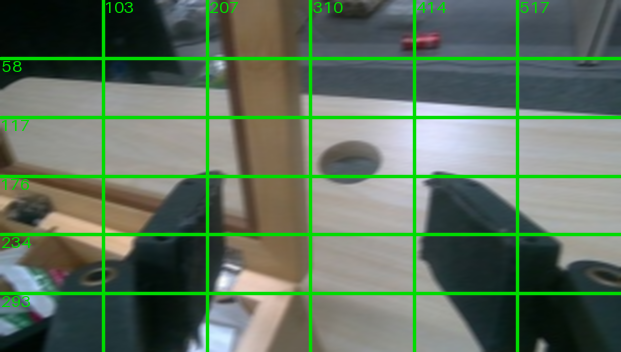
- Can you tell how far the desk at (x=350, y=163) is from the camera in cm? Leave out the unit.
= 33.0
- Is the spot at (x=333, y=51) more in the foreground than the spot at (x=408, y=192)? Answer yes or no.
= No.
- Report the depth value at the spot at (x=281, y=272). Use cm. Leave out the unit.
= 17.0
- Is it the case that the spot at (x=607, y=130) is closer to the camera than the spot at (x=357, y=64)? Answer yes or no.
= Yes.
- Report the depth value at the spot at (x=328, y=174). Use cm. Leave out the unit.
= 32.1
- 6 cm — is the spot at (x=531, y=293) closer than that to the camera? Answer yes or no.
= No.
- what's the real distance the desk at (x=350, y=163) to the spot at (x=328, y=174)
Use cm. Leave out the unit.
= 2.2
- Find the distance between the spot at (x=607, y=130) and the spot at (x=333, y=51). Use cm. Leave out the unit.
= 144.5
